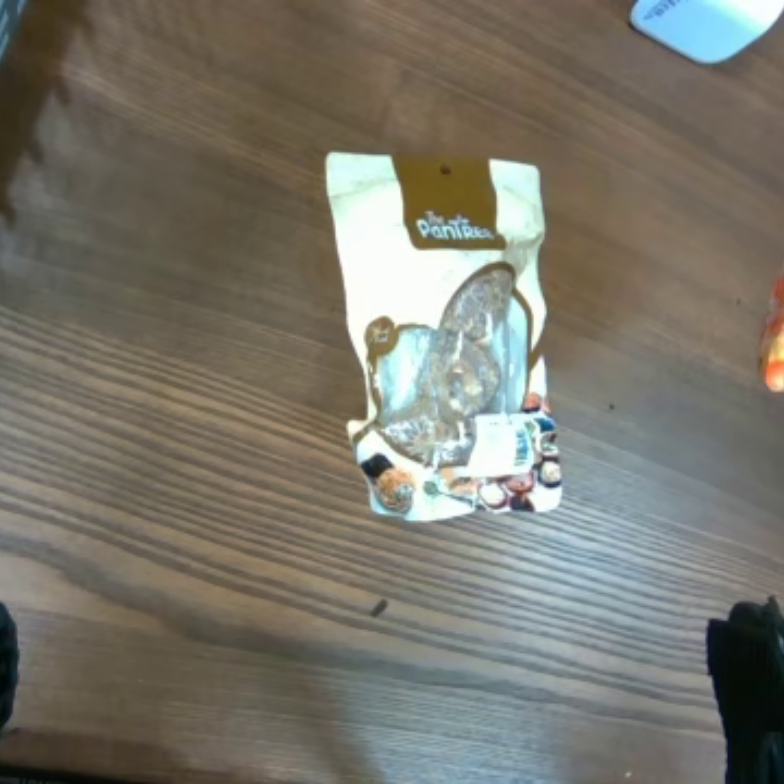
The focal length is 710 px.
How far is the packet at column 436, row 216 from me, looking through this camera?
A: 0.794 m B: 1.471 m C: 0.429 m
C: 0.429 m

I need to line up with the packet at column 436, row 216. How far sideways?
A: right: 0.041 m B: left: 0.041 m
A: right: 0.041 m

